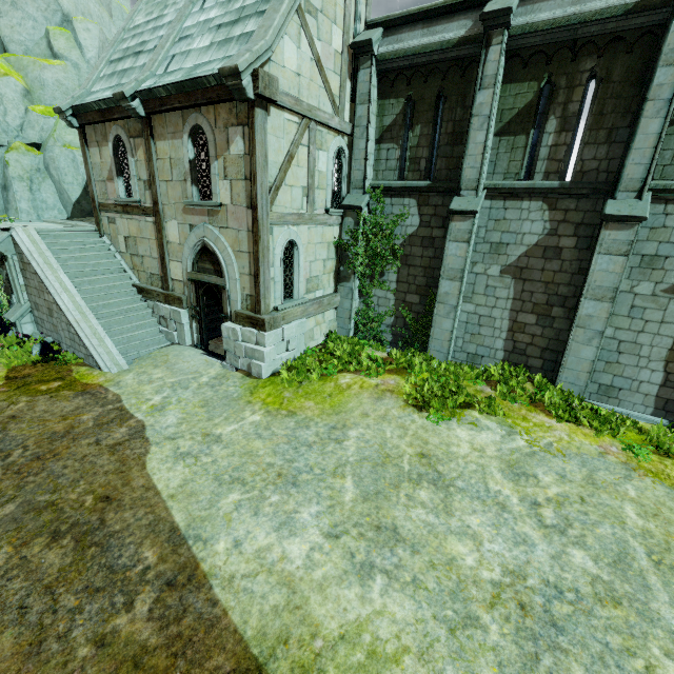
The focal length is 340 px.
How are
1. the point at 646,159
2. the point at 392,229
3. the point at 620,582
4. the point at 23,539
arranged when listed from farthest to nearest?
the point at 392,229 → the point at 646,159 → the point at 23,539 → the point at 620,582

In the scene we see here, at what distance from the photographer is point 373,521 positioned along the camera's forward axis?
5.61 meters

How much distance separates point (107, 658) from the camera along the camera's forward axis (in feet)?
12.6

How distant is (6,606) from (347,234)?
1121 cm

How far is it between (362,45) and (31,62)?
54.0ft

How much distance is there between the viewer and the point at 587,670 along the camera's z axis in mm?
3854

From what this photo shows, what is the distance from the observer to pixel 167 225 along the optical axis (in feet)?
35.4

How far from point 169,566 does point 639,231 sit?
1208 centimetres

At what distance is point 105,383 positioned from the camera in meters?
9.42

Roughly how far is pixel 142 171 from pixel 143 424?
317 inches

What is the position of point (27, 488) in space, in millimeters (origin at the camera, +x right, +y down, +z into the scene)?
(-5442, 2661, 5934)

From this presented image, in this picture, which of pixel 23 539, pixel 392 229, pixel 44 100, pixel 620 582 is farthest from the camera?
pixel 44 100

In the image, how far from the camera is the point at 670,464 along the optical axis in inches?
266

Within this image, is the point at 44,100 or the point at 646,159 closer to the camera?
the point at 646,159

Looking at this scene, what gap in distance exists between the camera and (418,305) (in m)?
11.6

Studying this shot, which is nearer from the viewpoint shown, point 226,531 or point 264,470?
point 226,531

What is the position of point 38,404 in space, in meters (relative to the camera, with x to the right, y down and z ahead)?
(-7.36, 1.68, 8.31)

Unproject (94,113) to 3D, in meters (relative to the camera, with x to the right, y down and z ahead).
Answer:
(-7.82, -7.21, 10.86)

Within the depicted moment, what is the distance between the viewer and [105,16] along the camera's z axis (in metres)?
18.2

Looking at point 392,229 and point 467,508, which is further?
point 392,229

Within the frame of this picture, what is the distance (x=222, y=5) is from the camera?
9336mm

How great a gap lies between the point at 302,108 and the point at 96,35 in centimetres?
1610

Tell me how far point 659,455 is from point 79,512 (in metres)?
11.1
